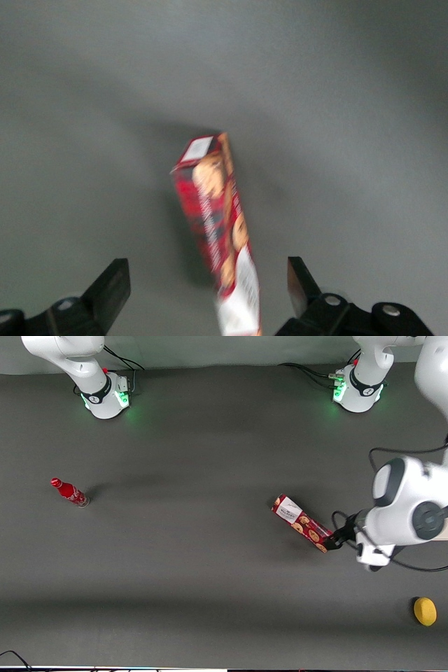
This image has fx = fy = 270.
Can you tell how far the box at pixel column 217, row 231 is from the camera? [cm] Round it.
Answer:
25 centimeters.
